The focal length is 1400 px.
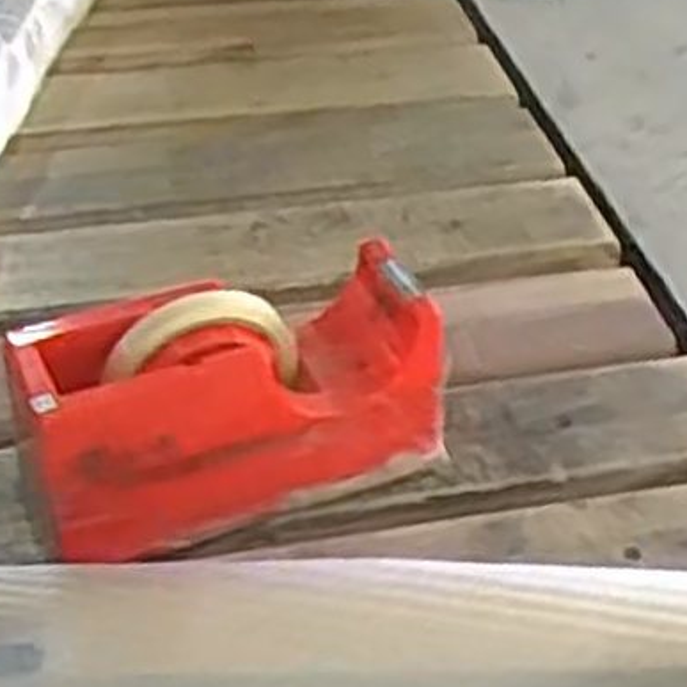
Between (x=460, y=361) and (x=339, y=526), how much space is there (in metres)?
0.145

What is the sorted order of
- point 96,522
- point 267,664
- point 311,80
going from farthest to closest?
point 311,80
point 96,522
point 267,664

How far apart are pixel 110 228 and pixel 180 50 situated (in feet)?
0.809

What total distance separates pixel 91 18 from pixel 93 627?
66.2cm

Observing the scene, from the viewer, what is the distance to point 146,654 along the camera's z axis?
0.596 meters

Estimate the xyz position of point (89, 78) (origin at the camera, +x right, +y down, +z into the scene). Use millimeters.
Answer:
(-188, -196, 1063)

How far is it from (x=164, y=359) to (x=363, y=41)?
1.786 feet

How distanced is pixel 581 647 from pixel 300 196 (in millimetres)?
438

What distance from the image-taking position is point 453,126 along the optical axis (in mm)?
1034

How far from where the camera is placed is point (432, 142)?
1009 mm

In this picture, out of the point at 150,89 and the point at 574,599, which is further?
the point at 150,89

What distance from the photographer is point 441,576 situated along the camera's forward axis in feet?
2.052

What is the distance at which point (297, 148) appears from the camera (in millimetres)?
997

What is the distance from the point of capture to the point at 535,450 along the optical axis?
0.758 meters

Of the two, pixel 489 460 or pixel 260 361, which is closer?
pixel 260 361

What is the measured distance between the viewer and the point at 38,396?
2.033ft

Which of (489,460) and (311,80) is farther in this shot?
(311,80)

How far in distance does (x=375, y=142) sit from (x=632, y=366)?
0.282m

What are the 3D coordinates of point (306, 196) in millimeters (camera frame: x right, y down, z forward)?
(-25, -99, 953)

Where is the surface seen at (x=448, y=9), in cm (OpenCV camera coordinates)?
(8.9, -28.1, 119.0)

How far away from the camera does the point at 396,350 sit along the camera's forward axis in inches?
27.46

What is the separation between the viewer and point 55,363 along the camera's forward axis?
636 mm

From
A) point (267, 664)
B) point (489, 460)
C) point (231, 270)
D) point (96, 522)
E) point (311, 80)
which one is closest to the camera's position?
point (267, 664)
